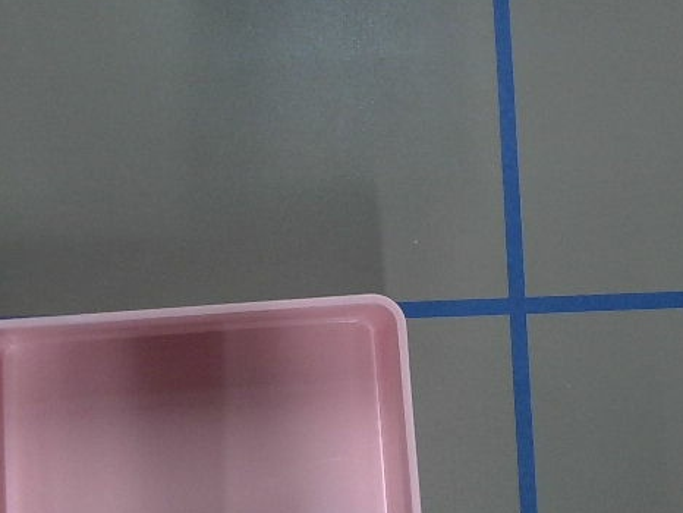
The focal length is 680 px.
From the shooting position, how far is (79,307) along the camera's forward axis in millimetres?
415

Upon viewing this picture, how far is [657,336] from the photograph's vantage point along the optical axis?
0.41 metres

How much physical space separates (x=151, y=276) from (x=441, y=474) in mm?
212

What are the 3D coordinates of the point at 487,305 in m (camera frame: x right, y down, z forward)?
(0.089, 0.030, 0.413)

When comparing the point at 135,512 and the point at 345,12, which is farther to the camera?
the point at 345,12

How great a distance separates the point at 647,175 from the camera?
419 millimetres

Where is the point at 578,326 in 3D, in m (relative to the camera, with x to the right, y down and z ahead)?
(0.144, 0.042, 0.411)

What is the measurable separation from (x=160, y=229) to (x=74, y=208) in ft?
0.18

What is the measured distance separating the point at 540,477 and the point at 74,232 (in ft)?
1.05

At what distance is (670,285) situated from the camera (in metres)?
0.41

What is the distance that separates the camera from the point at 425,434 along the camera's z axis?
406mm

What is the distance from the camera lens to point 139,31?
43.1 centimetres

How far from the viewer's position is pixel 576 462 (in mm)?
404

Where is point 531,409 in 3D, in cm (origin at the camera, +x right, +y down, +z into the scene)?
(11.4, 9.2, 40.7)

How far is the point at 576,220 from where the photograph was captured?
41.7cm

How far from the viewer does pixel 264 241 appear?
41.8 cm

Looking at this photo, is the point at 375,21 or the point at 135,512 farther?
the point at 375,21

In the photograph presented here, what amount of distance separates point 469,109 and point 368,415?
19.9cm

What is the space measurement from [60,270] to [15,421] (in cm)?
9.4

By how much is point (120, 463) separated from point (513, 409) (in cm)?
23.7
